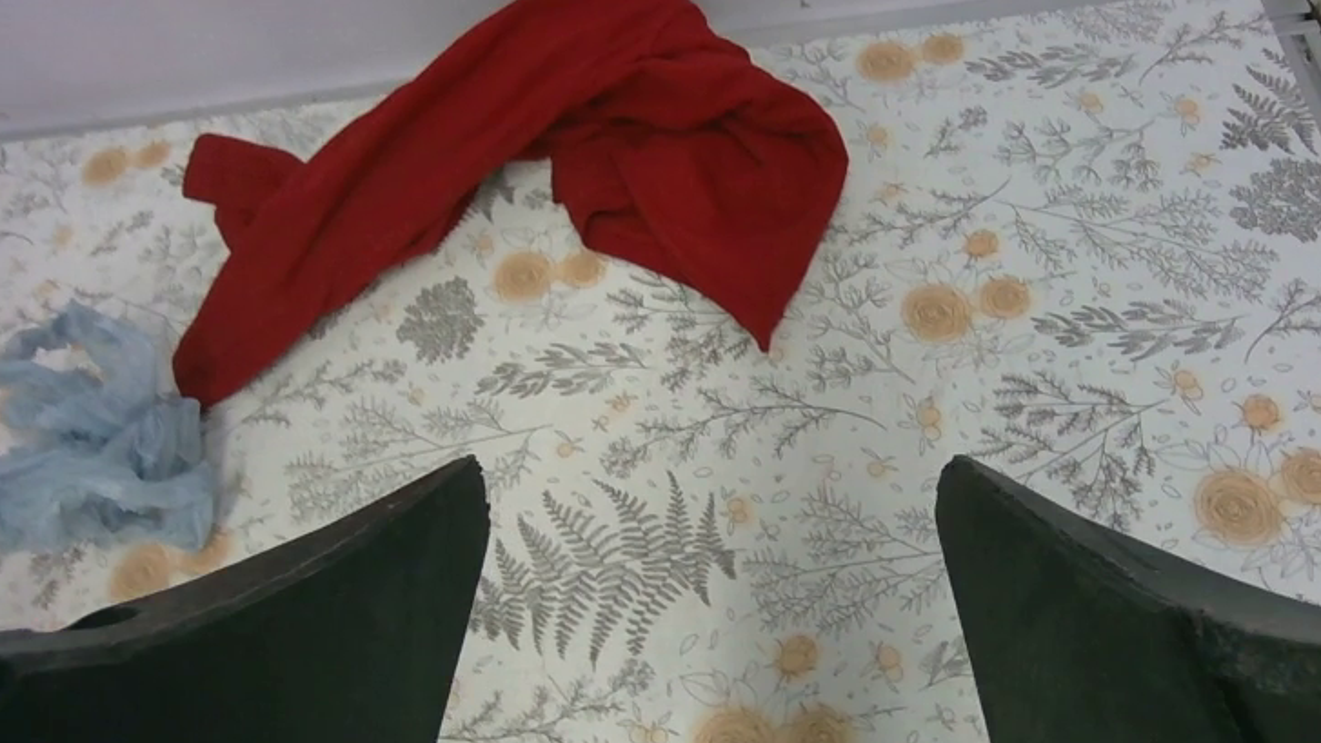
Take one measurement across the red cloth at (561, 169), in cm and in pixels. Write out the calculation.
Actual size ≈ 40.5 cm
Endpoints: (215, 205), (840, 141)
Apparent size = sqrt((840 - 215)^2 + (205 - 141)^2) = 628 px
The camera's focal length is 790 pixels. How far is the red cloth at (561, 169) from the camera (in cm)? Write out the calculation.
Depth = focal length * actual size / apparent size = 790 * 40.5 / 628 = 50.9 cm
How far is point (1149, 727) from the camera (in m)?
0.076
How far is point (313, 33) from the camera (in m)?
0.578
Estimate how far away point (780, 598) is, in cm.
40.3
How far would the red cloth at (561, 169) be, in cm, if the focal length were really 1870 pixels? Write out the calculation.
Depth = focal length * actual size / apparent size = 1870 * 40.5 / 628 = 120.6 cm
